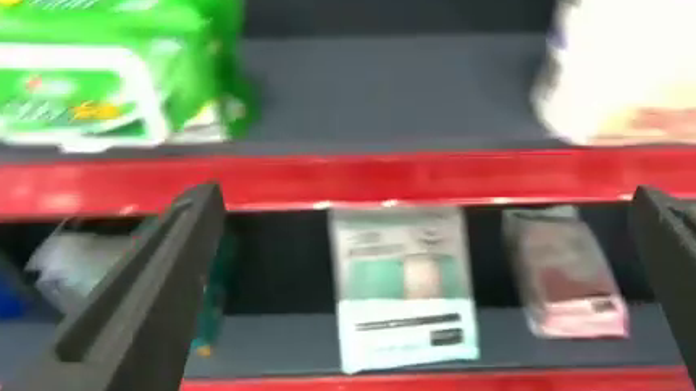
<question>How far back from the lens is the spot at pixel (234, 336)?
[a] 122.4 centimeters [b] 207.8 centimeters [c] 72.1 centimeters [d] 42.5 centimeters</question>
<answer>c</answer>
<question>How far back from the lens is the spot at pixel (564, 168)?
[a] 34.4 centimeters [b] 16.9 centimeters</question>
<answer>a</answer>
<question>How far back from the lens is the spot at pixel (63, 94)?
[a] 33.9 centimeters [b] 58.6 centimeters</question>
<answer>a</answer>
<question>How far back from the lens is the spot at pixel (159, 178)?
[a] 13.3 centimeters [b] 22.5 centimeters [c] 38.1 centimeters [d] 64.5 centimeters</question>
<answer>c</answer>
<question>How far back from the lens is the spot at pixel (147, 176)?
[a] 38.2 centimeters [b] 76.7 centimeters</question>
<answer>a</answer>
